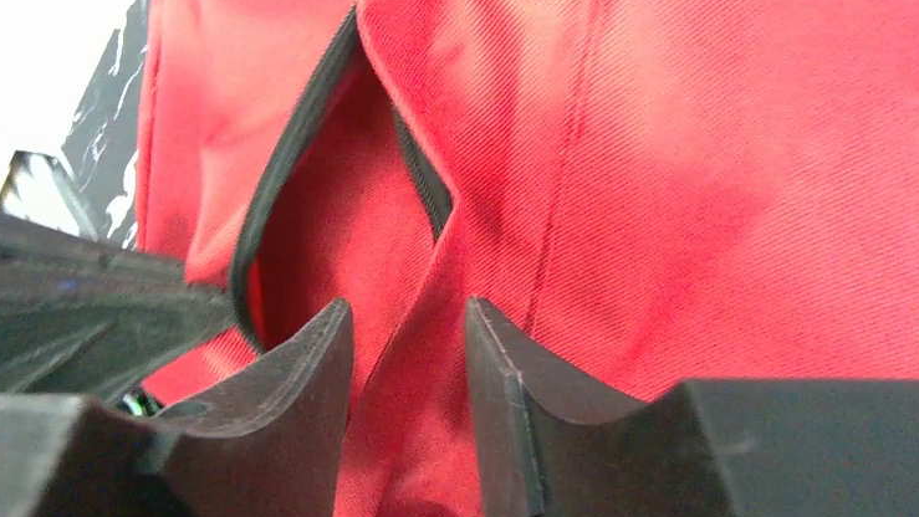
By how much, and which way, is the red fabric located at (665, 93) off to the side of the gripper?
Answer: Right: 7 centimetres.
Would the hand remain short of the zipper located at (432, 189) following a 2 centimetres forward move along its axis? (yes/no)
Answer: Yes.
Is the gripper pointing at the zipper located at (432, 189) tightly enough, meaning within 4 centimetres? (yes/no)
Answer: Yes.
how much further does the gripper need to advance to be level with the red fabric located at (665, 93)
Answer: Roughly 4 centimetres.
